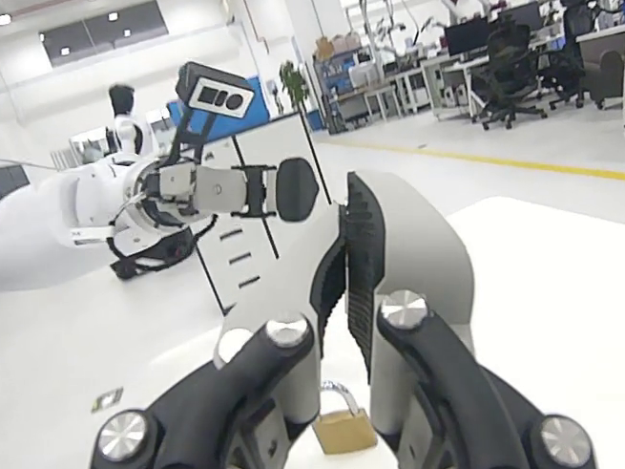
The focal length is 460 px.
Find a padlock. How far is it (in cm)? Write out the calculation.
Pixel: (348, 430)
Opposite edges: (314, 431), (360, 408)
Size in pixels = √((360 - 314)² + (431 - 408)²) = 51 px
True size ≈ 4.1 cm
Depth = focal length · true size / size in pixels = 460 · 4.1 / 51 = 37.0 cm
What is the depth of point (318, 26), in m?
5.483
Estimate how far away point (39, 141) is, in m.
5.988
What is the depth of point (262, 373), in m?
0.081
